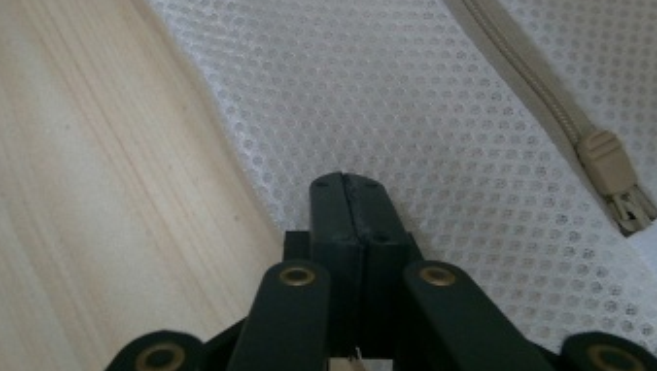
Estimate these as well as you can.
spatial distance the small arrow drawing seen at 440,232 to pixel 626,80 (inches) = not in frame
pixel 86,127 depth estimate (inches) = 4.6
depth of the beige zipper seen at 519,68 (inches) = 4.5
